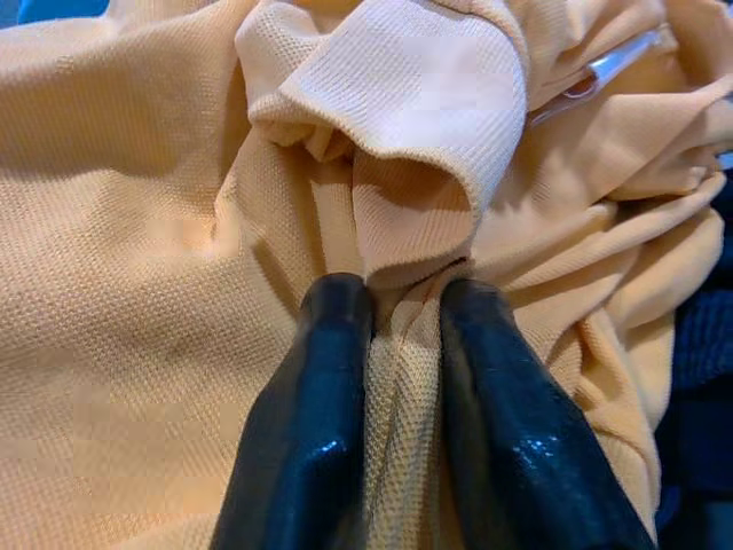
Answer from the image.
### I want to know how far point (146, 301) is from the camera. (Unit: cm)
Approximately 8.6 cm.

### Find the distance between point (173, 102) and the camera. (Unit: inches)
Maybe 4.1 in.

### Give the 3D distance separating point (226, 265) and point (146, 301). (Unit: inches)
Looks like 0.7 in.

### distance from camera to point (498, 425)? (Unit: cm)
About 6.0 cm.

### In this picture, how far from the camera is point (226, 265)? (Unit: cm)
Point (226, 265) sits about 9.6 cm away.

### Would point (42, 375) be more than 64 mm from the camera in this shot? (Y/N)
Y

